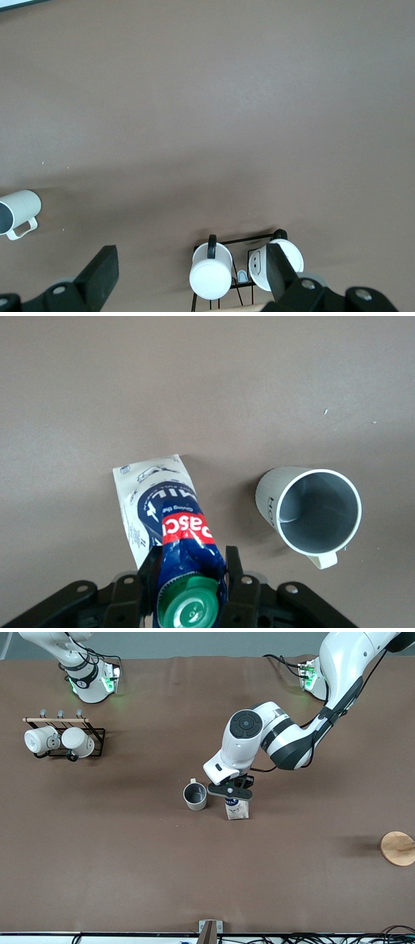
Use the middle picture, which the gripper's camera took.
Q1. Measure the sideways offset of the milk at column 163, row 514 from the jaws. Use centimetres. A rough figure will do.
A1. 2 centimeters to the left

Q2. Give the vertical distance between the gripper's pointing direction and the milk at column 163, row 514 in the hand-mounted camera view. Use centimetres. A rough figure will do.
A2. 4 centimeters up

